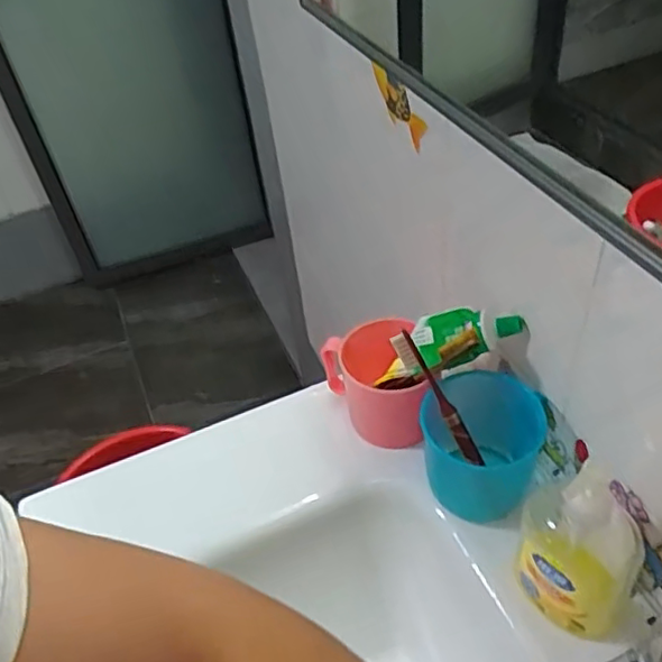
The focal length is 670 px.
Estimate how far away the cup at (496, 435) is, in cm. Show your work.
Edges: (481, 370), (481, 523)
True span ~ 13.4 cm
Apparent span = 523 - 370 = 153 px
Depth = focal length * true span / apparent span = 670 * 13.4 / 153 = 58.7 cm
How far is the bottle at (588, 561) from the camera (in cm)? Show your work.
Edges: (588, 460), (588, 639)
True span ~ 12.8 cm
Apparent span = 639 - 460 = 179 px
Depth = focal length * true span / apparent span = 670 * 12.8 / 179 = 47.9 cm
